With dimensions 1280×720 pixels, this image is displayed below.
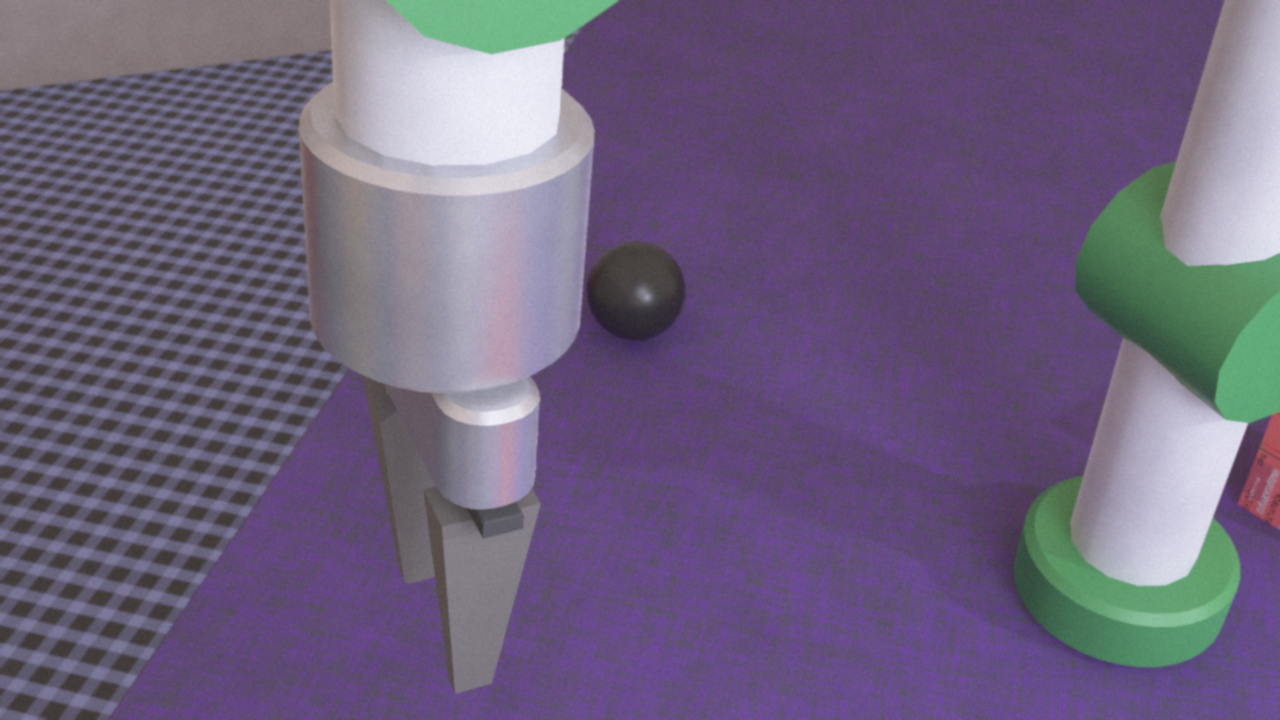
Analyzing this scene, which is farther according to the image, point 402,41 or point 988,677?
point 988,677

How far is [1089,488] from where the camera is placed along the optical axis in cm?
62.2

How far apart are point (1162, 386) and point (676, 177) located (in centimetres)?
45.5

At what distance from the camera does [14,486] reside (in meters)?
1.781

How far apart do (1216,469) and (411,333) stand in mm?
381

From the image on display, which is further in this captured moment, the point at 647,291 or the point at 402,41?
the point at 647,291

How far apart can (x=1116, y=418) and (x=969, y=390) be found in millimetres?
193

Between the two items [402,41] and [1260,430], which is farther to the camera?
[1260,430]

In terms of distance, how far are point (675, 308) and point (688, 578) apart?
7.03 inches

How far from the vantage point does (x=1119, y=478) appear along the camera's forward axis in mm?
599

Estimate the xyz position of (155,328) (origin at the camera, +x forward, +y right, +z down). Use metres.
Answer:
(2.039, -0.702, -0.046)

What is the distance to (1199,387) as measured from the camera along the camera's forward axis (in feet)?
1.746

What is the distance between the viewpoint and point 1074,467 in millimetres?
735

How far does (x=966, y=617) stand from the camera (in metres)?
0.654

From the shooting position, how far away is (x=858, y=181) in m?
0.954

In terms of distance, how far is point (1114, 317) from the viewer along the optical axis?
1.851 feet

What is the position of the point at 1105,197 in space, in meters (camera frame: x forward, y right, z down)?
(0.941, 0.311, -0.109)
